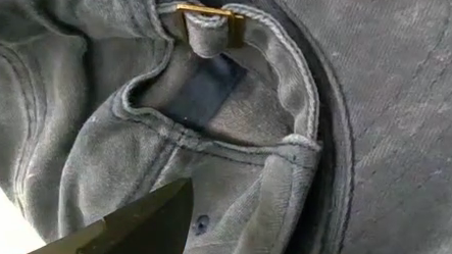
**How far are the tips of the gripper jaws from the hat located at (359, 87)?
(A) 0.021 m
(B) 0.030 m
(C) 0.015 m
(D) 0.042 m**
(D) 0.042 m

